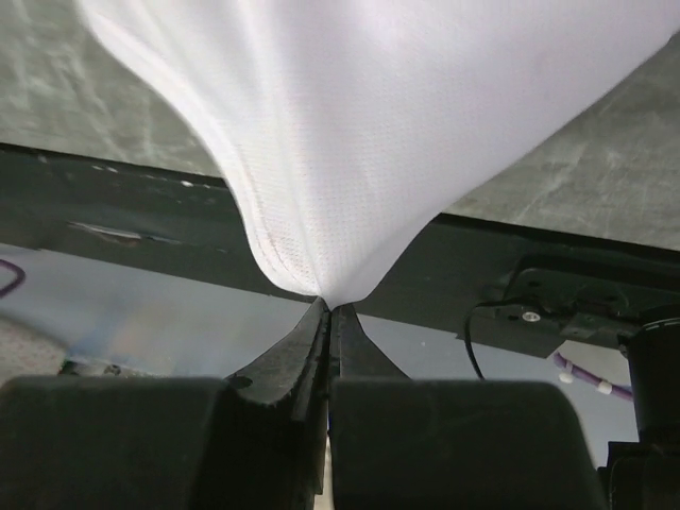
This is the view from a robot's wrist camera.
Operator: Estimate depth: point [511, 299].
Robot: ~25.1 cm.
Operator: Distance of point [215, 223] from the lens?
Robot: ~27.4 cm.
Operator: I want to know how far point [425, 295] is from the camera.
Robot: ~27.9 cm.
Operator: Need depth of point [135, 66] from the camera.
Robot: ~18.9 cm.
